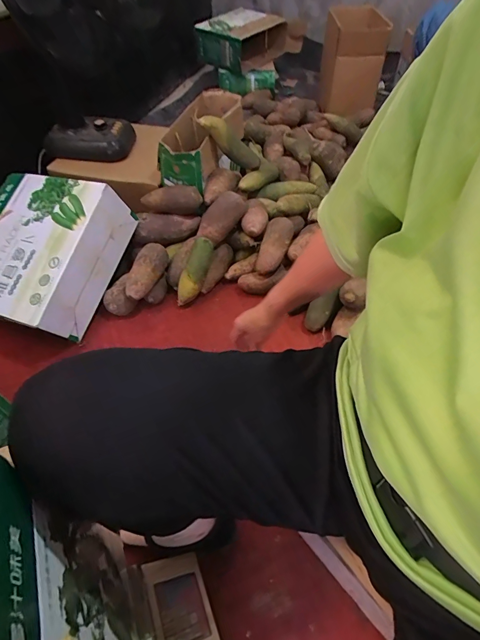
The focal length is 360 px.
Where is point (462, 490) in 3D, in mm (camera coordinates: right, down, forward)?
(117, 90, 190)

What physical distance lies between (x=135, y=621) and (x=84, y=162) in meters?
1.079

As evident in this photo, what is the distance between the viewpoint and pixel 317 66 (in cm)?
190.5

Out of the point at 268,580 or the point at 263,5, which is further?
the point at 263,5

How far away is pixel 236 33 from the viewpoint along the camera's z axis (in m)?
1.607

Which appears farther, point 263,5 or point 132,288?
point 263,5

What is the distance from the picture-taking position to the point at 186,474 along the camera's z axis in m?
0.301

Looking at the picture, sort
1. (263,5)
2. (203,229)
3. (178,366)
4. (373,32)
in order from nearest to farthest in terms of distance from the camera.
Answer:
(178,366) < (203,229) < (373,32) < (263,5)

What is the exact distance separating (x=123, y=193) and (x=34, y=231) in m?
0.247

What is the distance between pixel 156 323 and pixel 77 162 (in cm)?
54.9

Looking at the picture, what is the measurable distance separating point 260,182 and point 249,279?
0.347 metres

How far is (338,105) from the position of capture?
1383mm

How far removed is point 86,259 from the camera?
82.9 cm

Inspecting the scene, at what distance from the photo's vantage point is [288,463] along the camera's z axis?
314 mm

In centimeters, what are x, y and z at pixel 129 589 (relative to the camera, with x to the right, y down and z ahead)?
(-14.2, 34.8, 46.5)

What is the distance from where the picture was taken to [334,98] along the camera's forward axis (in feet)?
4.495

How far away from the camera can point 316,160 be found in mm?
1183

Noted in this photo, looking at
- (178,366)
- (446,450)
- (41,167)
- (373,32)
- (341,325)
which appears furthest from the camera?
(373,32)

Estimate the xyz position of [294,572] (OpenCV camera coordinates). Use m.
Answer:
(0.083, 0.388, 0.552)

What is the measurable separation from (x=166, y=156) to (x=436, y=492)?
98.3 cm

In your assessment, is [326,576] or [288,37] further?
[288,37]

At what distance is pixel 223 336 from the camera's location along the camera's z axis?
0.935 meters

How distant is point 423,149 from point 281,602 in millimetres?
610
